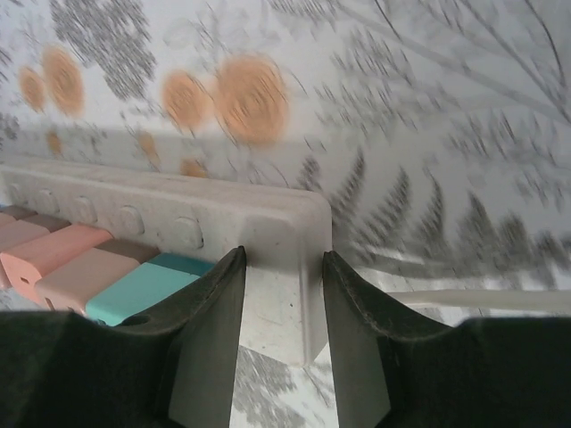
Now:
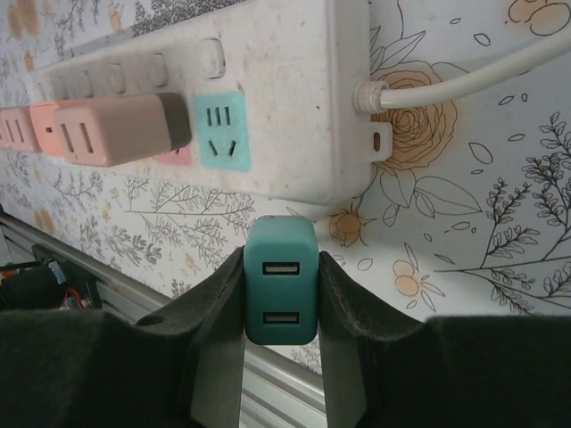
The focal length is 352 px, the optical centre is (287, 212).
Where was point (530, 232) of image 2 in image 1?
out of view
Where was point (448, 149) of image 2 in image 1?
out of view
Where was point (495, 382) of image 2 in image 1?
on the gripper
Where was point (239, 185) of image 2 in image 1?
out of view
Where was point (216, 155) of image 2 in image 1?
out of view
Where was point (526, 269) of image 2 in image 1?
out of view
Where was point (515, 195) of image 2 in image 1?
out of view
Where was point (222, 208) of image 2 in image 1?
out of view
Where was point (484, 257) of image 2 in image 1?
out of view
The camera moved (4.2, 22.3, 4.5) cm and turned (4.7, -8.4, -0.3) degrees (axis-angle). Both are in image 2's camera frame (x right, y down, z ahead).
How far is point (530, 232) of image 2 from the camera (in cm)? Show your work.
Match in image 1: out of view, so can't triangulate
Depth by eye ≈ 12.1 cm
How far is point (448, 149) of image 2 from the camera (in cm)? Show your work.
Match in image 1: out of view, so can't triangulate
Depth by eye ≈ 13.0 cm
